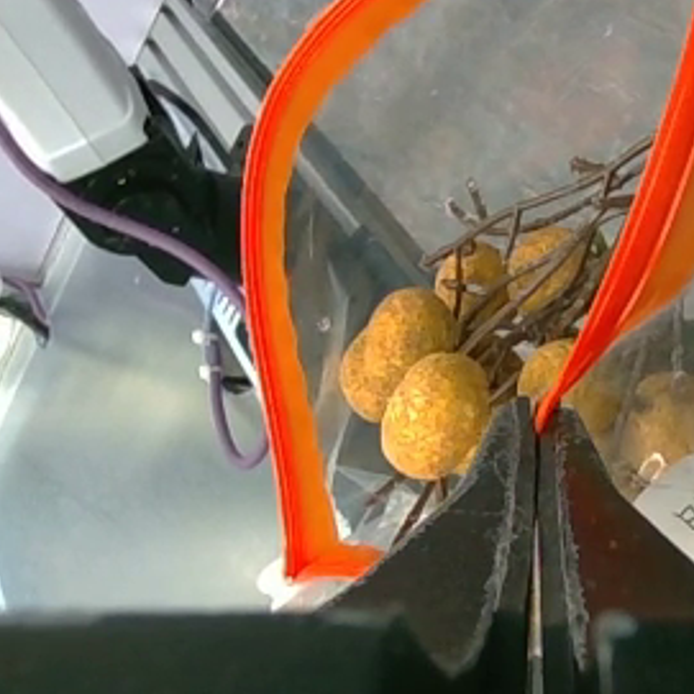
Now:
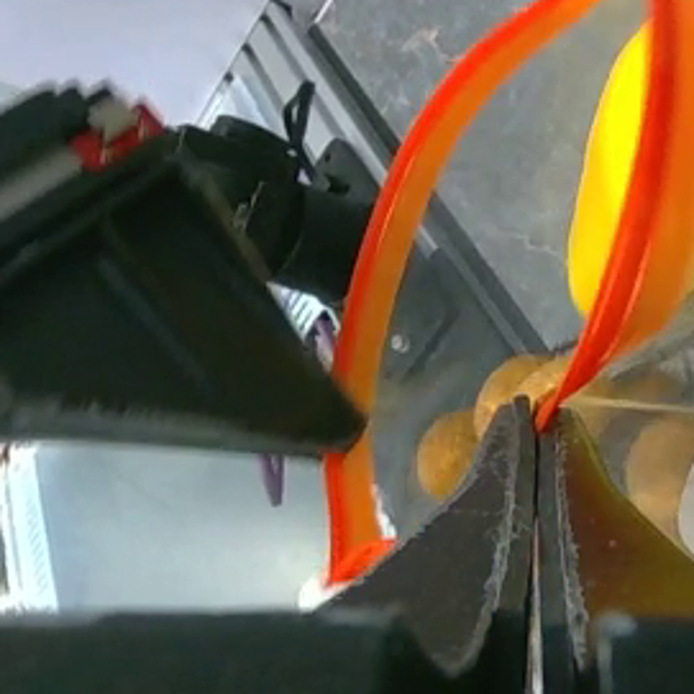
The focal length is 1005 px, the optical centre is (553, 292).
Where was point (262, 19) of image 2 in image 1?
[163, 10]
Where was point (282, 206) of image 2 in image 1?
[193, 198]
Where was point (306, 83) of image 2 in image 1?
[213, 71]
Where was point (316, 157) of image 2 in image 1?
[229, 143]
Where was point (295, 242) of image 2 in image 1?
[208, 234]
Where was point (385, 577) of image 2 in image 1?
on the gripper
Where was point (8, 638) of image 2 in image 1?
on the gripper
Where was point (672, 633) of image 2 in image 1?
on the gripper
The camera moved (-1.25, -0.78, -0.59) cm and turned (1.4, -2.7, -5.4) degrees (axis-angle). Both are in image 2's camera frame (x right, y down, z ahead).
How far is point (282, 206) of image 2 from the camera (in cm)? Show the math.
In image 1: (193, 198)
Lens distortion: small
With the camera's turn undone = (193, 198) rotated by (-1.4, 2.7, 5.4) degrees = (255, 193)
Shift in x = 255 − 282 = -27 px
Pixels from centre = 255 − 553 = -298 px
Depth = (focal length × move right − pixels from centre × move ahead) / shift = (1005 × (-1.25) − (-298) × (-0.59)) / (-27) = (-1256.25 − 175.82) / (-27) = -1432.07 / (-27) = 53.0 cm
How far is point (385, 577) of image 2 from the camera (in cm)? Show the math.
In image 1: it moves with the camera, so can't triangulate
Depth by eye ≈ 8.5 cm
